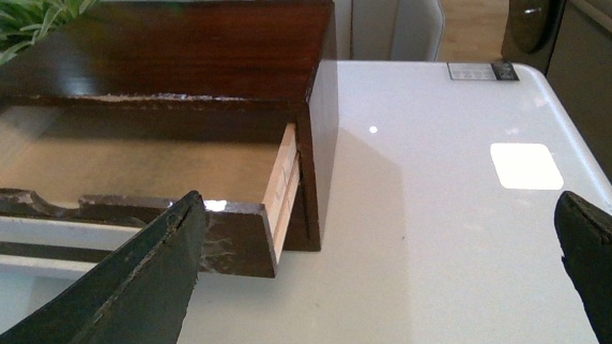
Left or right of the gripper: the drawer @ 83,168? Left
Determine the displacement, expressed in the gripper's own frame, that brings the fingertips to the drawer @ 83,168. 0.276 meters left; 0.201 meters down; 0.270 meters forward
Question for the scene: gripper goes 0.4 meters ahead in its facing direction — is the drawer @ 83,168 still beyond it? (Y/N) N
